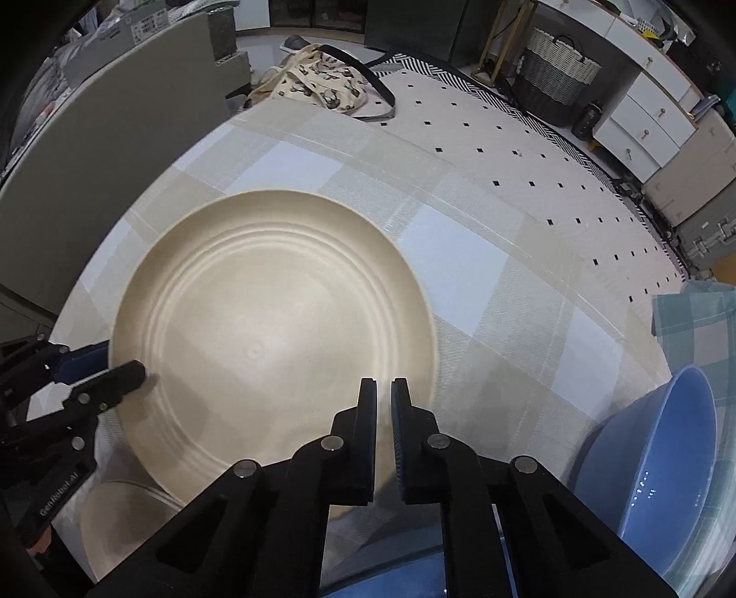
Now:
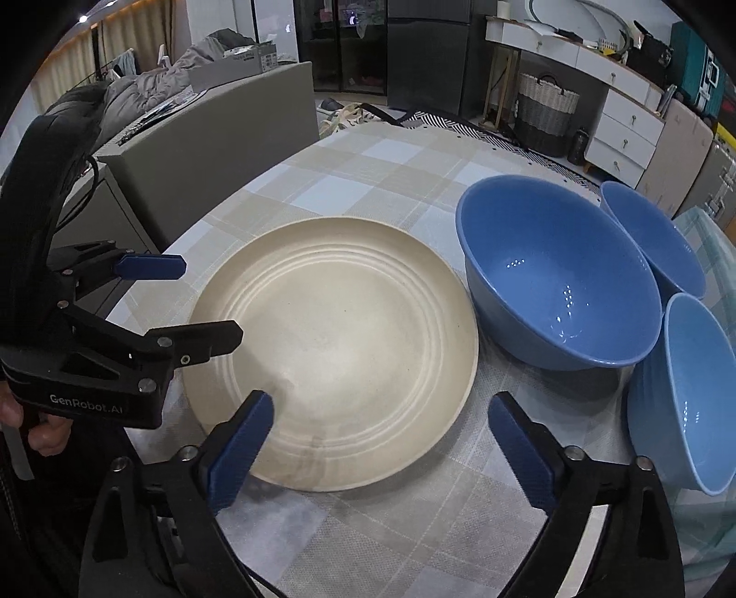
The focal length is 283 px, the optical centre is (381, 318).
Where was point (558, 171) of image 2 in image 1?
[559, 145]
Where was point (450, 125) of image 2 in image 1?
[436, 73]
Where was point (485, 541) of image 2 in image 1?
out of view
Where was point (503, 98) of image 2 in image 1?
[506, 50]
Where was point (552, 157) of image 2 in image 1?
[554, 125]
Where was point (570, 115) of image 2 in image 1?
[585, 85]
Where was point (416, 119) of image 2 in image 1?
[395, 62]
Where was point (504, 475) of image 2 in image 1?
out of view
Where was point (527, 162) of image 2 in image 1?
[524, 129]
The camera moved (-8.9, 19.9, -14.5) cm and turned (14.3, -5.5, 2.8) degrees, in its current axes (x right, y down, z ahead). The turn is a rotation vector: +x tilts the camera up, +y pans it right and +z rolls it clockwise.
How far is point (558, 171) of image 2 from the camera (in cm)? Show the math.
Same point in image 1: (559, 145)
Lens distortion: too large to triangulate
Depth by eye ≈ 108.3 cm
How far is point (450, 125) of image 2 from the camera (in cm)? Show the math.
Same point in image 1: (436, 73)
Lens distortion: too large to triangulate
Depth by eye ≈ 126.8 cm
